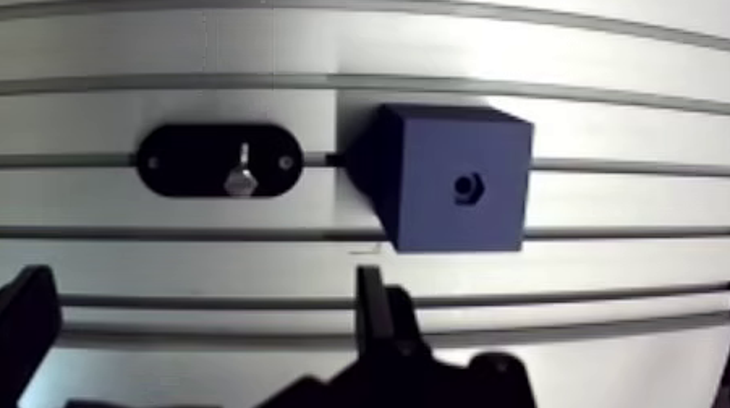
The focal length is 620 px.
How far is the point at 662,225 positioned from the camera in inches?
17.69

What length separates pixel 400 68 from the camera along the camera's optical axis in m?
0.385

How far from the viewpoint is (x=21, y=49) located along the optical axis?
0.345 metres

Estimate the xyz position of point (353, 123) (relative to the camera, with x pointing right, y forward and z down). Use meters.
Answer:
(-0.007, 0.391, -0.050)

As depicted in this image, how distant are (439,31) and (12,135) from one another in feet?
0.940

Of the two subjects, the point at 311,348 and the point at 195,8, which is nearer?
the point at 195,8

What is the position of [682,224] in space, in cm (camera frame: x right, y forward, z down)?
(25.3, 44.7, 1.5)

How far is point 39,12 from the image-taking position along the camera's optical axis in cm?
34.6

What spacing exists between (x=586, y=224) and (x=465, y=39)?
161 mm

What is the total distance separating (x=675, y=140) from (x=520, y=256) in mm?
152

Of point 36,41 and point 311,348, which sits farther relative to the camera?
point 311,348

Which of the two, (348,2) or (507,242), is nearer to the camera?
(507,242)

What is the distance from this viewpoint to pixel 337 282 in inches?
16.43

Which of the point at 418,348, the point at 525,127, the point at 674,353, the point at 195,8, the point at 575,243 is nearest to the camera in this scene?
the point at 418,348

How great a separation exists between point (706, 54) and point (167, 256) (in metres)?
0.420

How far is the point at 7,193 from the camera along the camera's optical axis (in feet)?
1.208

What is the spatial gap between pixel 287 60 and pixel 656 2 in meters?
0.266

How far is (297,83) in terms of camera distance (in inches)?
15.14

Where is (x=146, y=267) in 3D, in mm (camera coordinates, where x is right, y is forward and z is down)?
(-146, 397, 43)

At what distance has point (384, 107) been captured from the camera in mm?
379

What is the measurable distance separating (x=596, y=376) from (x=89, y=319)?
38.9cm

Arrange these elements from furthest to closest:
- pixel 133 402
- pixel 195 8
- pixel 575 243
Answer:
1. pixel 575 243
2. pixel 133 402
3. pixel 195 8

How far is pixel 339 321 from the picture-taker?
1.401 feet
